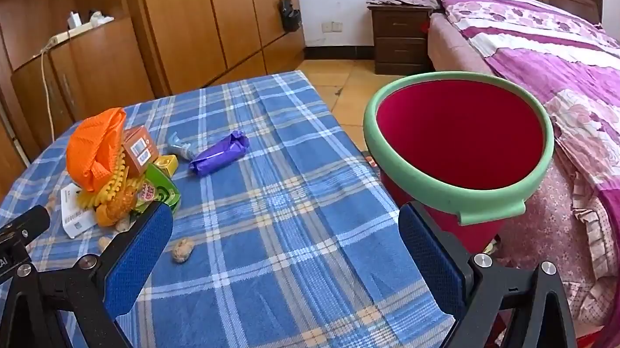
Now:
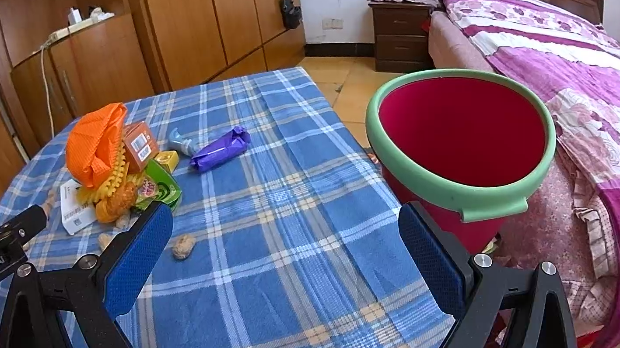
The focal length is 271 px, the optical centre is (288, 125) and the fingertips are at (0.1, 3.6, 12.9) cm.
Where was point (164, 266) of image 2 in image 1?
[163, 269]
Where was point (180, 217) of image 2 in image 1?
[180, 221]
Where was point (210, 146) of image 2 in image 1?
[209, 150]
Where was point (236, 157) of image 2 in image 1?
[235, 161]
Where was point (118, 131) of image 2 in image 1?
[117, 135]
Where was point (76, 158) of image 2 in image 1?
[76, 162]
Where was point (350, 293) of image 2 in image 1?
[346, 296]
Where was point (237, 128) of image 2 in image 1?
[235, 132]
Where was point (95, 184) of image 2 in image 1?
[95, 188]
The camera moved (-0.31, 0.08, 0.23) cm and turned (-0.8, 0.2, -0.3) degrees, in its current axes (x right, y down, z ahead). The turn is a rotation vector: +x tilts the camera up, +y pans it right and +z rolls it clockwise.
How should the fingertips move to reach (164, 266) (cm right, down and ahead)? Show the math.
Match in image 1: (163, 269)
Lens distortion: too large to triangulate
Depth by eye ≈ 18.5 cm
Right of the camera ≈ -10.2 cm
Down from the camera ≈ 11.7 cm
From the fingertips = (right, down, depth) - fingertips = (-10.2, 11.7, 18.5) - (0.1, 3.6, 12.9) = (-10.3, 8.1, 5.6) cm
Between the fingers? no
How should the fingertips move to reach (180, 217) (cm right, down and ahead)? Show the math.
Match in image 1: (180, 221)
Lens distortion: too large to triangulate
Depth by eye ≈ 23.3 cm
Right of the camera ≈ -10.2 cm
Down from the camera ≈ 8.8 cm
From the fingertips = (right, down, depth) - fingertips = (-10.2, 8.8, 23.3) - (0.1, 3.6, 12.9) = (-10.3, 5.2, 10.4) cm
Between the fingers? no
